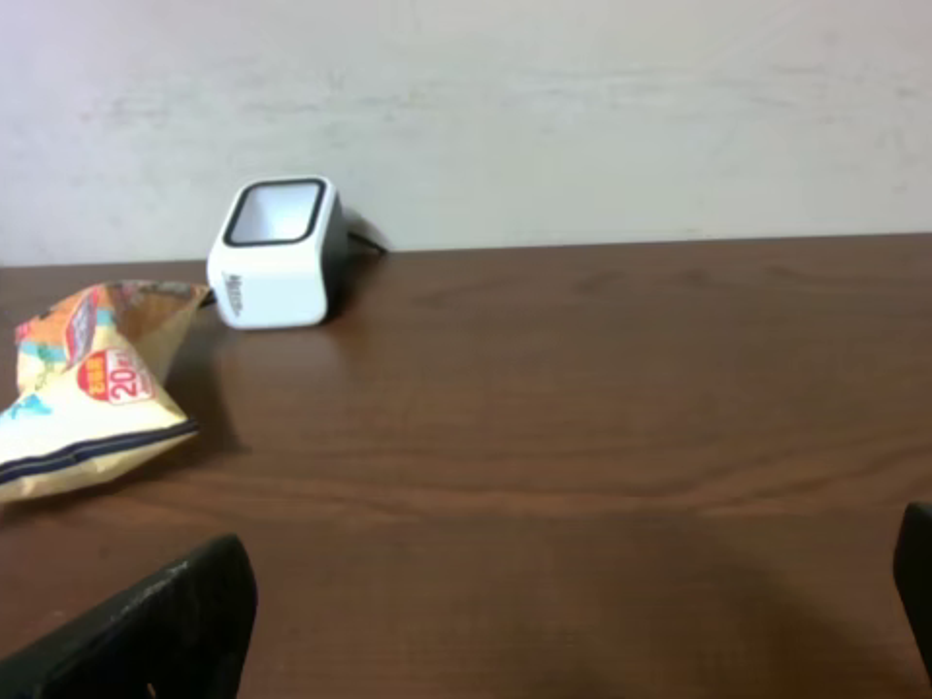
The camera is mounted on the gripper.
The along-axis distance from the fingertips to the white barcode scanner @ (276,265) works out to 0.379 meters.
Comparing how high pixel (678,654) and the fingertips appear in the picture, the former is lower.
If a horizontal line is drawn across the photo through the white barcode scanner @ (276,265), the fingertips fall below it.
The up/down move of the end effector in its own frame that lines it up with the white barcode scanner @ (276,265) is 0.068 meters down.
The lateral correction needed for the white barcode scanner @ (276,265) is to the left.
